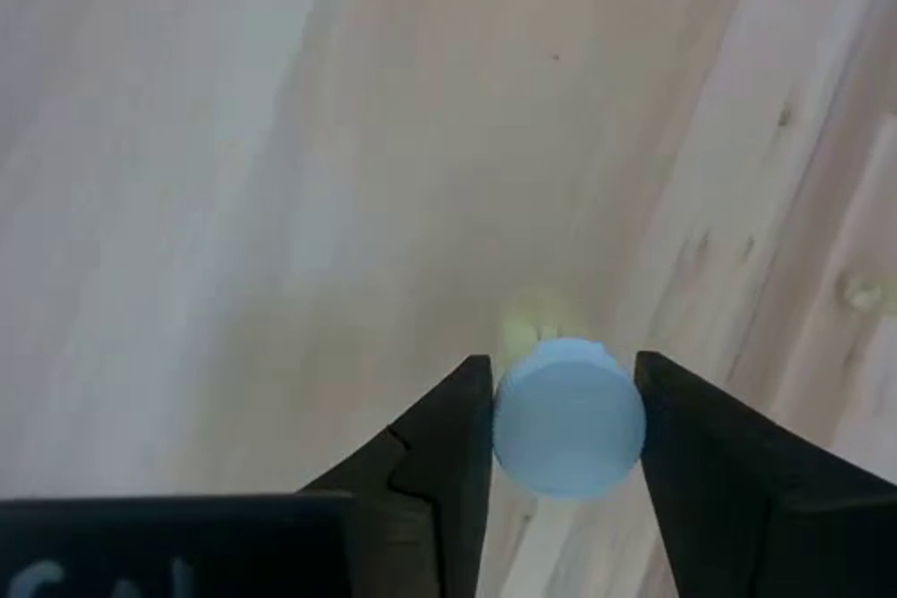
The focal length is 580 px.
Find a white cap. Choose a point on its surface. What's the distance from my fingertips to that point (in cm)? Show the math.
Where the fingertips would meet: pixel (560, 383), depth: about 11.0 cm
White cap: pixel (566, 423), depth: about 9.4 cm
Forward = object depth - fingertip depth = 9.4 - 11.0 = -1.6 cm
Right of the fingertips: about 0.0 cm
Down from the fingertips: about 0.4 cm
Distance = sqrt(forward^2 + right^2 + down^2) = sqrt((-1.6)^2 + 0.0^2 + 0.4^2) = 1.6 cm
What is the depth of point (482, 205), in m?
0.159
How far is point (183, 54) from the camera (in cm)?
14.7
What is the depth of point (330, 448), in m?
0.158
